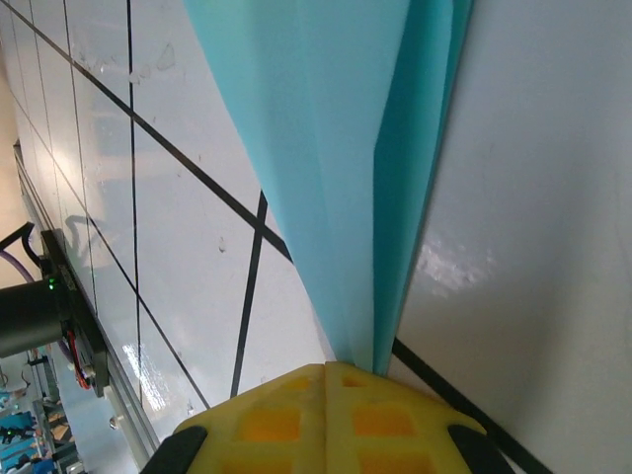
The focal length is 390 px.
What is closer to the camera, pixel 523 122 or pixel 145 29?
pixel 523 122

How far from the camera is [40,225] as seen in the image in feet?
1.617

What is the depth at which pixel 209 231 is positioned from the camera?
132mm

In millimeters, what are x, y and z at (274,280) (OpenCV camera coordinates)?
(-11, 11, 108)

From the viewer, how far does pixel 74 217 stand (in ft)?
1.033

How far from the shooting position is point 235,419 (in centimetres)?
6.7

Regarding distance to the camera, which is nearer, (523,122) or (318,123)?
(523,122)

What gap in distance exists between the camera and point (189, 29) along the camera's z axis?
0.115 m

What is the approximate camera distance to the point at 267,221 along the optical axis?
0.343 ft

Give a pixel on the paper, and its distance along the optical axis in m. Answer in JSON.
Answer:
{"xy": [336, 148], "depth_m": 0.077}

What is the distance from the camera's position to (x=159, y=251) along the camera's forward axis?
0.571ft

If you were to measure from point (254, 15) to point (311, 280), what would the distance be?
2.46 inches

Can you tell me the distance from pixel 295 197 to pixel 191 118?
0.192 ft

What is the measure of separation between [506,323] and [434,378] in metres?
0.020

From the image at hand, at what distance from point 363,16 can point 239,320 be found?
96 millimetres

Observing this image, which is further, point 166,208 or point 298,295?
point 166,208

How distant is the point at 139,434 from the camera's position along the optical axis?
0.286 metres

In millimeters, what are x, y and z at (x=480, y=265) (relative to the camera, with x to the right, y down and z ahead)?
(26, 4, 62)
